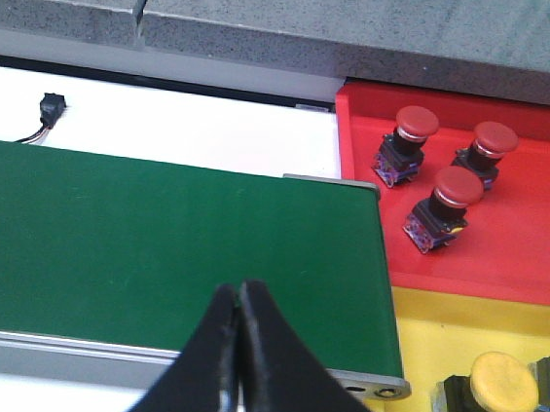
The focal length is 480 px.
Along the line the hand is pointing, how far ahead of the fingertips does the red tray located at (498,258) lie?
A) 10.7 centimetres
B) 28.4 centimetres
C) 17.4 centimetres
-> B
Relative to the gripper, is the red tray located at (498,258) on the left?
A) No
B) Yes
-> A
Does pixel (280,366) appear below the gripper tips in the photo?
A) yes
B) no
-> A
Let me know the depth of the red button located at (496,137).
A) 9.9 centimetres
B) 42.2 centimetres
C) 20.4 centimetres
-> B
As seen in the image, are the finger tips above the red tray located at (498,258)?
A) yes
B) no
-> B
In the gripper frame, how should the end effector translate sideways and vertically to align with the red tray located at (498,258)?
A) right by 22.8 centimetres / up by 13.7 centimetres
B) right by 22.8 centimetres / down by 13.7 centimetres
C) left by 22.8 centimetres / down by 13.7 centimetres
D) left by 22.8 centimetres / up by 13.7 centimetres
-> B
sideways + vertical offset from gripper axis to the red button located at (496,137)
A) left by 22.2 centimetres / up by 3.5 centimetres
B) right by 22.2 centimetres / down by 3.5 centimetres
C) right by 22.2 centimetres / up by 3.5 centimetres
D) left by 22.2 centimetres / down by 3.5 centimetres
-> B
